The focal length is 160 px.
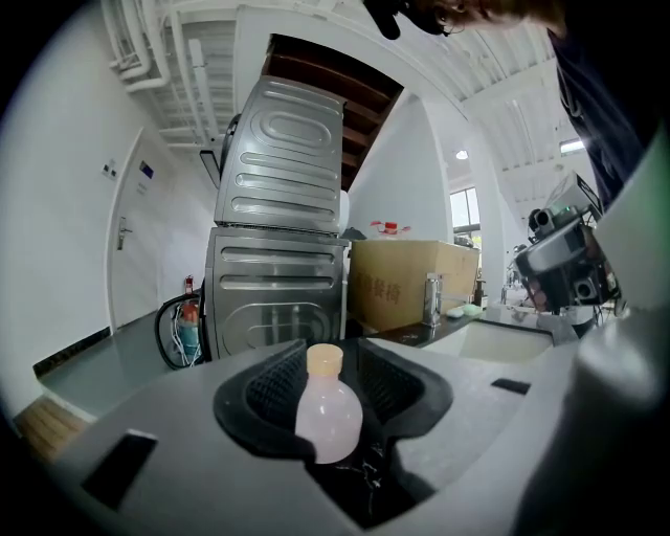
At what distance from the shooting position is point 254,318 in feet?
1.681

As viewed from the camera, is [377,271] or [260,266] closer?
[260,266]

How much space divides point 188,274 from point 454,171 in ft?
22.817

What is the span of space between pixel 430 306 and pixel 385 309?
265mm

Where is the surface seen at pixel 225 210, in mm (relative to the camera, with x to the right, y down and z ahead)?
(-371, -185, 462)

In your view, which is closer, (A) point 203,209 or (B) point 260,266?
(B) point 260,266

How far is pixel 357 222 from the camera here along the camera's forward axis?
2.027 metres

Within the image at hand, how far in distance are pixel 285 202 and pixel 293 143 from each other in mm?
272

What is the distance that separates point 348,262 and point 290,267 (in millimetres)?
554

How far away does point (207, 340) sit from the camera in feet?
1.467

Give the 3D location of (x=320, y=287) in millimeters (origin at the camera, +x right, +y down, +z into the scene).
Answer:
(-53, 89, 617)

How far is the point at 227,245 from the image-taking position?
47.2cm

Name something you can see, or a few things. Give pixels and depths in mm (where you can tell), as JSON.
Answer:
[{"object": "cardboard box", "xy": [414, 284], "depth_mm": 574}, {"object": "bottle", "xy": [327, 411]}]

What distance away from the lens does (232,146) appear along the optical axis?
0.450 meters

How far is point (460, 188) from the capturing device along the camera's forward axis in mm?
4400

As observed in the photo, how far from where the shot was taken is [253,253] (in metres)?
0.510

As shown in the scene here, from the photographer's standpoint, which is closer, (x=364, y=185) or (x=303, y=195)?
(x=303, y=195)

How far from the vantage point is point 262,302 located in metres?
0.524
